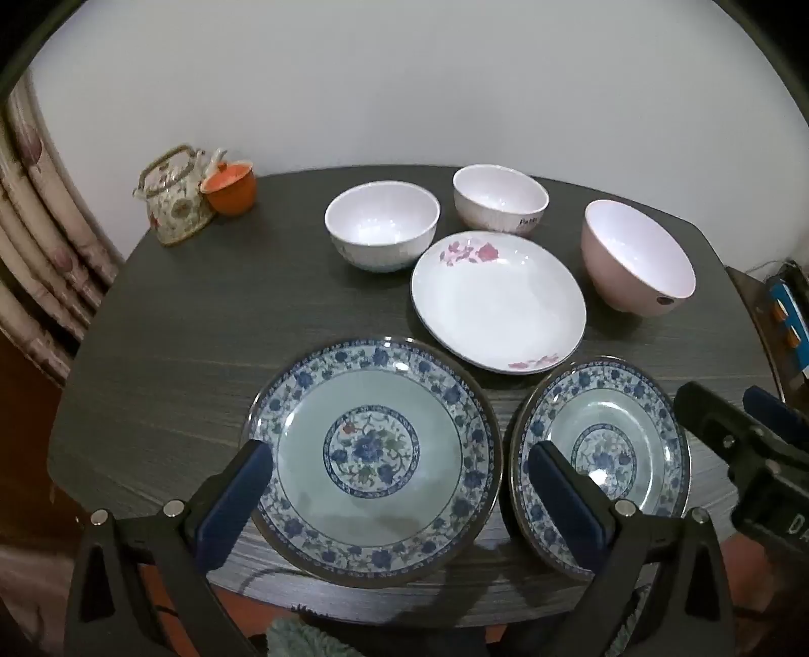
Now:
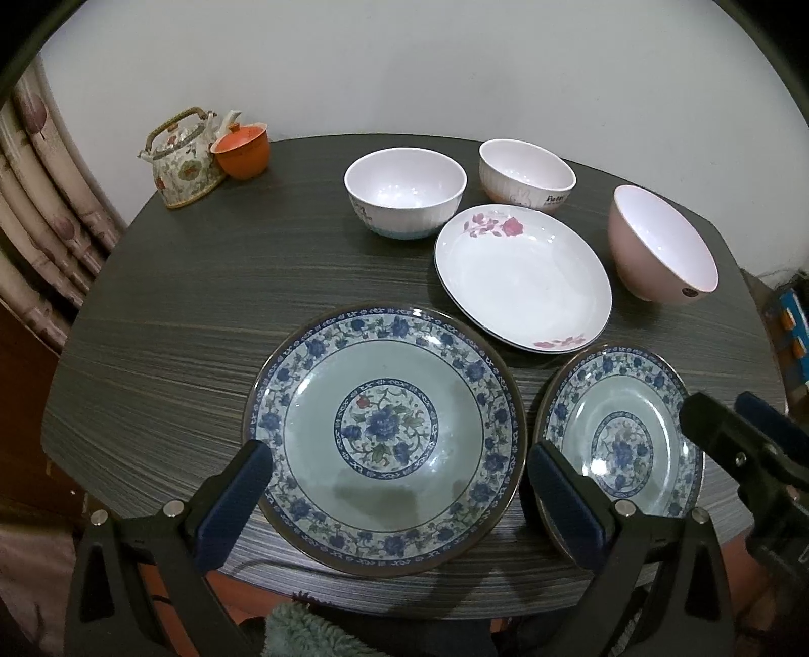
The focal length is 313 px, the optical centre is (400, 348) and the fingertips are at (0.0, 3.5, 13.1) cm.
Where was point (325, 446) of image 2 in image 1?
[315, 469]
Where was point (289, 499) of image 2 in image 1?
[283, 518]
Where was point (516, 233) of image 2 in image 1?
[491, 258]
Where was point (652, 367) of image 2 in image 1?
[631, 377]
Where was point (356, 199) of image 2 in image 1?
[335, 237]
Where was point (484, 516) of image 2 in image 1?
[465, 530]
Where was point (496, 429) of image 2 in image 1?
[474, 448]
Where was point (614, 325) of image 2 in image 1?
[589, 340]
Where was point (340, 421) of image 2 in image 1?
[328, 446]
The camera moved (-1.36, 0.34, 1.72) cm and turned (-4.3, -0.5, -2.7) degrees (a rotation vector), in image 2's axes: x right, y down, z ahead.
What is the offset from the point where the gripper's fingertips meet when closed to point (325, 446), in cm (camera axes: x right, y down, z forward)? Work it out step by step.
Match in image 1: (315, 469)
Lens distortion: too large to triangulate
Depth ≈ 20.6 cm
Right of the camera ≈ -5.2 cm
Down from the camera ≈ 6.8 cm
Offset = (right, down, depth) - fingertips = (-5.2, 6.8, 20.6) - (0.0, 3.5, 13.1) = (-5.2, 3.3, 7.5) cm
If I closed now, would that point be between the fingertips? no
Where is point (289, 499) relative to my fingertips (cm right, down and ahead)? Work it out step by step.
Match in image 1: (283, 518)
Lens distortion: too large to triangulate
Depth ≈ 18.3 cm
Right of the camera ≈ -7.5 cm
Down from the camera ≈ 10.2 cm
Offset = (right, down, depth) - fingertips = (-7.5, 10.2, 18.3) - (0.0, 3.5, 13.1) = (-7.5, 6.7, 5.2) cm
If I closed now, would that point be between the fingertips? no
